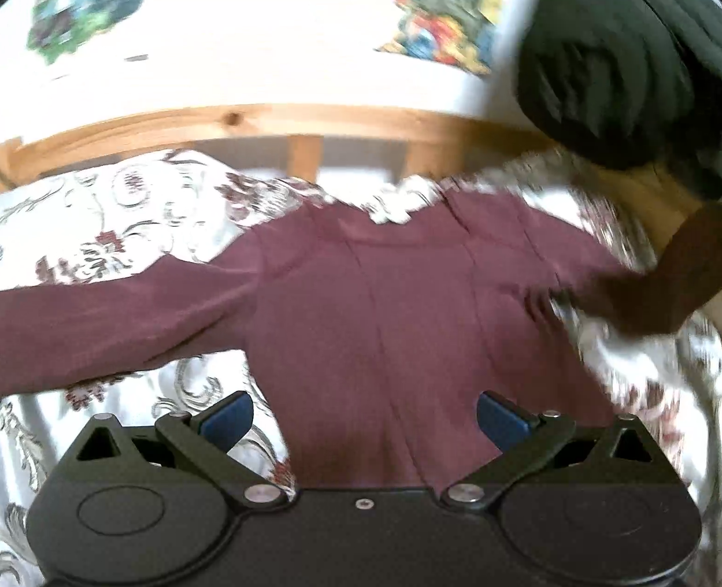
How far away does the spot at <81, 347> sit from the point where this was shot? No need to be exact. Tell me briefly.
The camera depth at the spot at <81, 347> is 9 inches.

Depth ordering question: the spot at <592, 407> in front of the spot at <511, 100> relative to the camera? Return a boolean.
True

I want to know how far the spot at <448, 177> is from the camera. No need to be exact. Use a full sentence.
From where the picture was taken, the spot at <448, 177> is about 23 inches away.

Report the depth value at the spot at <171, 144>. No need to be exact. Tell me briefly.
The camera depth at the spot at <171, 144> is 16 inches.

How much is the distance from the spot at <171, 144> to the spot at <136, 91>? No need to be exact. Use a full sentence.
The distance from the spot at <171, 144> to the spot at <136, 91> is 5 inches.

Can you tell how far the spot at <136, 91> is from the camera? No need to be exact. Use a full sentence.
The camera's distance to the spot at <136, 91> comes out to 15 inches.

